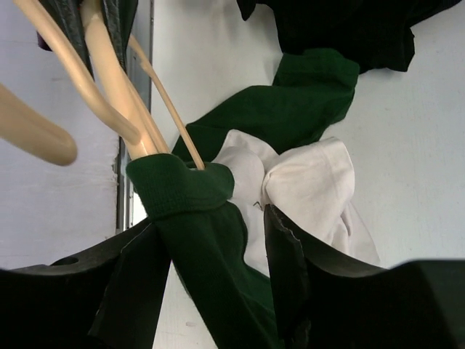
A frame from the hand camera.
Straight-line range from the fingertips to the black garment at column 368, row 30: 13.2 in.
The gripper's remaining advance to be level with the green cloth at column 288, row 114 is 9.0 in.
The lateral offset of the green cloth at column 288, row 114 from the gripper fingertips is 3.1 in to the right.
